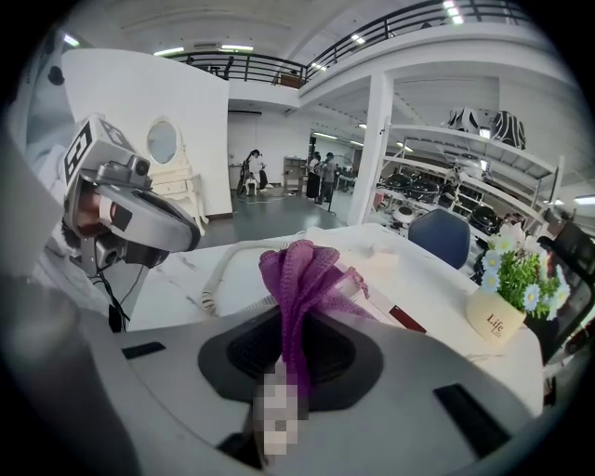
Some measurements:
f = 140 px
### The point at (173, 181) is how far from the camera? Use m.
1.28

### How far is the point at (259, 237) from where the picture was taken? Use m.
1.86

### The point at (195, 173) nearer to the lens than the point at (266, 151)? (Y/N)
Y

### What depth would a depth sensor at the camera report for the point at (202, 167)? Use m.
1.64

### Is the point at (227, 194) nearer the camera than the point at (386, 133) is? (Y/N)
N

